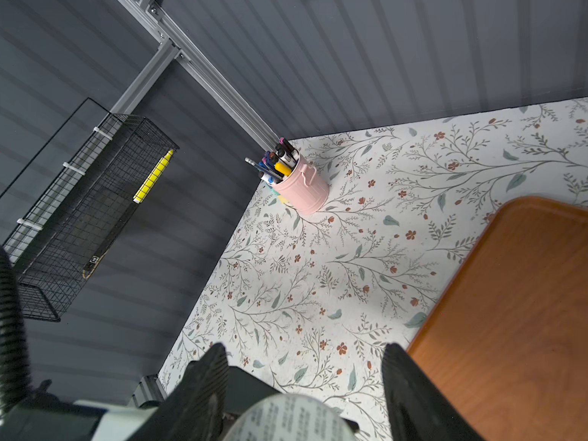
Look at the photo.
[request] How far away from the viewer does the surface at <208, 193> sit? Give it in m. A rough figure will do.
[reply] Roughly 0.76 metres.
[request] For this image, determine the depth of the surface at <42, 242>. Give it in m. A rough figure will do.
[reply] Roughly 0.54 metres.
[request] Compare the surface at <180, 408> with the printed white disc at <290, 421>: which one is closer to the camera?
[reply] The surface at <180, 408>.
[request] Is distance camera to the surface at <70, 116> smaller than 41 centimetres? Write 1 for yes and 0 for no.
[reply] 0
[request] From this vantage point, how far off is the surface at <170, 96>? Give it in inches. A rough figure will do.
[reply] Roughly 26 inches.
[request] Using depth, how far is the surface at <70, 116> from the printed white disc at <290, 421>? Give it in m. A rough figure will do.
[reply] Roughly 0.69 metres.
